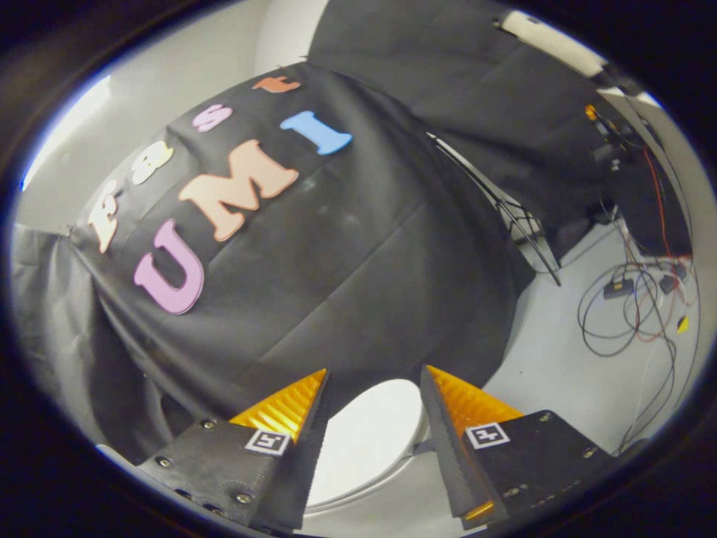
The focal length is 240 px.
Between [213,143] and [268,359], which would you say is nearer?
[268,359]

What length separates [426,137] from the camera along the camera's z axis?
2.734 feet

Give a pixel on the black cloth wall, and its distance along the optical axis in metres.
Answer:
(338,284), 0.724 metres

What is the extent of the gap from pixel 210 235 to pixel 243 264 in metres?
0.179

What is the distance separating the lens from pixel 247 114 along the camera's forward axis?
32.24 inches

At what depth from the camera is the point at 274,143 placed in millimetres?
789

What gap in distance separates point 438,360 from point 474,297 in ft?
0.862

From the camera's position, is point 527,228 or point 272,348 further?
point 527,228

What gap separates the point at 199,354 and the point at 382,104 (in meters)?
1.331

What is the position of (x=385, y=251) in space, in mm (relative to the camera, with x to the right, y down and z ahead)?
(82, -61, 734)

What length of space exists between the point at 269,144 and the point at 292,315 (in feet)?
2.393

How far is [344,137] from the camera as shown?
0.807m

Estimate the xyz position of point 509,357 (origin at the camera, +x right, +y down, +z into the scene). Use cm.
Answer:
(47.3, 31.7, 61.7)

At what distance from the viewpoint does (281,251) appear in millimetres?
730

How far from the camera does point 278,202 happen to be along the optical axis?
0.752 m

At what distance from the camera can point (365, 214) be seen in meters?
0.756

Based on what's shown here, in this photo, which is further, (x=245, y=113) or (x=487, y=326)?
(x=245, y=113)

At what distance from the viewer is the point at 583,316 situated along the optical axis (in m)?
0.445
